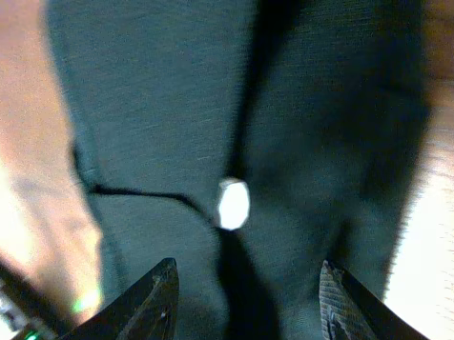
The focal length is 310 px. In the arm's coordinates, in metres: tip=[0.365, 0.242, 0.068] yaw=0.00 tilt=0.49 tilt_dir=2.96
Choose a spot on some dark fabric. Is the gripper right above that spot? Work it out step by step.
Dark fabric: at (355, 158)
Spot straight below the gripper: (312, 204)
Gap right in the picture ≈ 0.016 m
Gap up in the picture ≈ 0.023 m
Picture right, in the arm's axes = (cos(yaw), sin(yaw)) = (cos(0.00), sin(0.00)) = (1.000, 0.000)
Picture up, in the arm's axes = (-sin(yaw), cos(yaw)) = (0.000, 1.000)
Move = gap right × picture right + gap up × picture up = 0.016 × (1.000, 0.000) + 0.023 × (0.000, 1.000) = (0.016, 0.023) m
Target = tip + move = (0.365, 0.242) + (0.016, 0.023) = (0.381, 0.265) m
Length of the move = √(0.016² + 0.023²) = 0.028 m
Lined up (within 0.02 m)? 0.028 ≥ 0.02, so no
